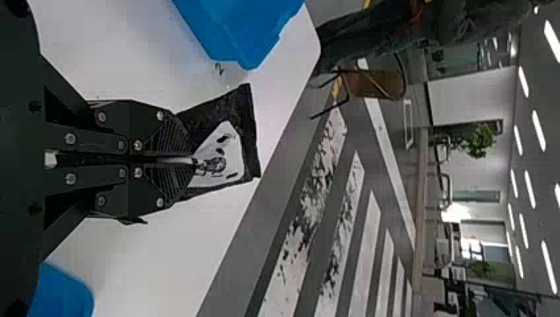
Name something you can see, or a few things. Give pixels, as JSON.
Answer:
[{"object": "black packet", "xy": [248, 124]}]

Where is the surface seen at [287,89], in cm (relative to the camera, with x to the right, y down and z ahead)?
(0.6, -15.0, 63.4)

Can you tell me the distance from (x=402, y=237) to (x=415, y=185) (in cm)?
224.4

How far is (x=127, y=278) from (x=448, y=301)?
9.640 m

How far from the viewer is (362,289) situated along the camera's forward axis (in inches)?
126.65

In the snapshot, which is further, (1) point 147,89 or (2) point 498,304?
(2) point 498,304

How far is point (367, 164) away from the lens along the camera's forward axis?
12.184ft

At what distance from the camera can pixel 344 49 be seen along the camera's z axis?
146.1 cm

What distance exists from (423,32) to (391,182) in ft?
12.662

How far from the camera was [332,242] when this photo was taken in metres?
2.618

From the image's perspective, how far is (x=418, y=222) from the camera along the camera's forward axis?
659.6cm

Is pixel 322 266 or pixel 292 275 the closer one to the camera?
pixel 292 275

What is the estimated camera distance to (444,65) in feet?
30.729

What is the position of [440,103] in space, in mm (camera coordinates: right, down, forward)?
(5304, -1820, 9700)

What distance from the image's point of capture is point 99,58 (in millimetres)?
306

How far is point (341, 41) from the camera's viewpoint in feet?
4.743

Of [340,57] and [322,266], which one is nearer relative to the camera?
[340,57]

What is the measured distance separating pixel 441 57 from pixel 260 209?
32.495ft
